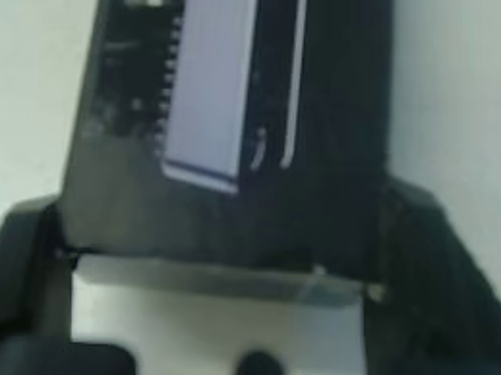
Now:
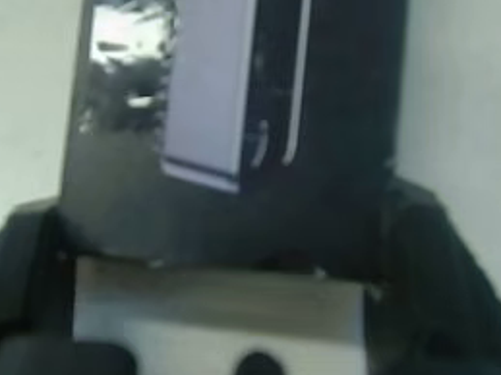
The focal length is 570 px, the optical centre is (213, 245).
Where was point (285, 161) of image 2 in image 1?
moved
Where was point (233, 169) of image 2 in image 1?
moved
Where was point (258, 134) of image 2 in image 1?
moved
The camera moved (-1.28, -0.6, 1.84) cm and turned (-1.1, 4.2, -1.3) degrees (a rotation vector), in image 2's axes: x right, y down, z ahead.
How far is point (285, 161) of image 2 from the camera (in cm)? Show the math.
In image 1: it moved, so can't triangulate
Estimated depth ≈ 9.6 cm
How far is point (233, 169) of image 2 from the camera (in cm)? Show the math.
In image 1: it moved, so can't triangulate
Estimated depth ≈ 9.6 cm
